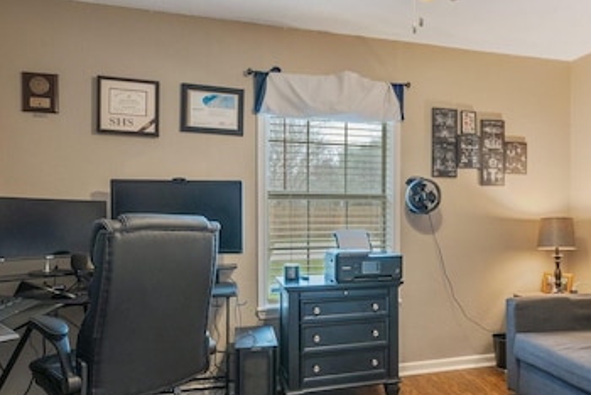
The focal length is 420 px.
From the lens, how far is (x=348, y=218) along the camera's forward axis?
324 cm

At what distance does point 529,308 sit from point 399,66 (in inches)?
79.0

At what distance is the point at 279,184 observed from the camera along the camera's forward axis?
314 cm

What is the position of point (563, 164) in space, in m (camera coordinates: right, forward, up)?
(2.37, 3.42, 0.29)

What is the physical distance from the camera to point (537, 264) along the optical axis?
3.38 meters

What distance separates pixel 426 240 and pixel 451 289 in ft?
1.50

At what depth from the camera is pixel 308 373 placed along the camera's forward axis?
2.65 meters

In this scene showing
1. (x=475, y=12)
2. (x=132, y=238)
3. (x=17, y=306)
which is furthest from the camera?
(x=475, y=12)

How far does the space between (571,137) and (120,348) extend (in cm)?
369

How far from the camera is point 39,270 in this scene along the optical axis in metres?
2.80

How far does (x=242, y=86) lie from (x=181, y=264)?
1605mm

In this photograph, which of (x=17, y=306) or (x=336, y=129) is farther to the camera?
(x=336, y=129)

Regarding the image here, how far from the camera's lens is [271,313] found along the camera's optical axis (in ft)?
10.1

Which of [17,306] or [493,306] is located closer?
[17,306]

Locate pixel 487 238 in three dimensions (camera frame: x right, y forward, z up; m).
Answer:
(1.61, 3.31, -0.35)

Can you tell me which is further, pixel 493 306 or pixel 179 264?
pixel 493 306

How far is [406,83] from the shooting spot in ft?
10.5

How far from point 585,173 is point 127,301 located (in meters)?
3.51

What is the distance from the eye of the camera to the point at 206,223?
190 centimetres

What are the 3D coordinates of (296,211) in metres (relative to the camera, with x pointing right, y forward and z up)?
(0.03, 3.17, -0.11)

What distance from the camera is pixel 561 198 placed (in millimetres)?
3422

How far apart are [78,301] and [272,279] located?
1.26 metres

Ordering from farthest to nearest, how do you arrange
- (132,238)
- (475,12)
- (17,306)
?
(475,12) → (17,306) → (132,238)
